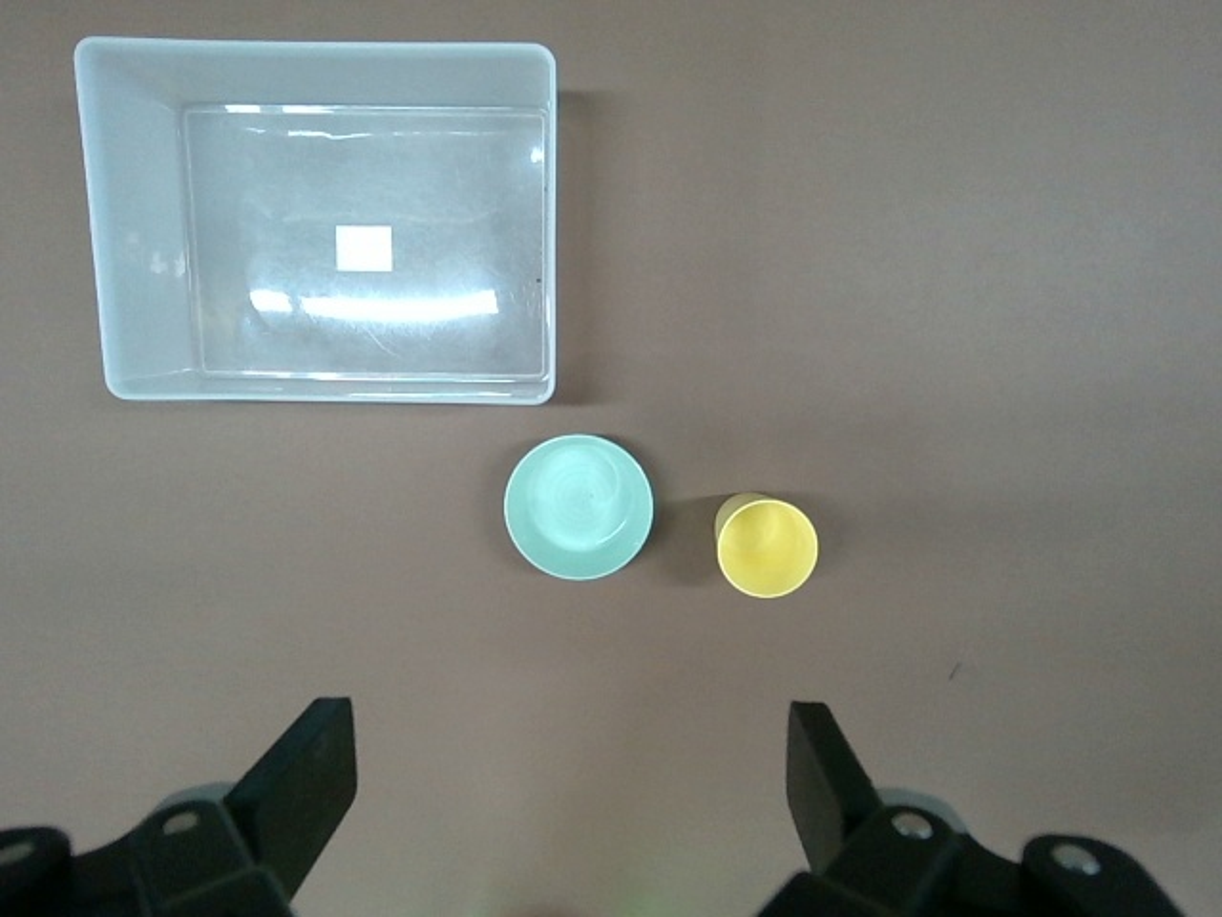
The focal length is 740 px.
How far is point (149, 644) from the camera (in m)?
0.655
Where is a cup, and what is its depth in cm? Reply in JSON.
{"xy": [766, 535], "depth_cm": 62.1}
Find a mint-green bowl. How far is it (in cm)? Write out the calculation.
Position in the image: (579, 497)
Opposite edges: (505, 507), (652, 507)
Apparent size = 652 - 505 = 147 px
Real size ≈ 12.2 cm
Depth = focal length · real size / apparent size = 740 · 12.2 / 147 = 61.4 cm
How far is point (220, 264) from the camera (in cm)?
60.3
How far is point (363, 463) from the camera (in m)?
0.632
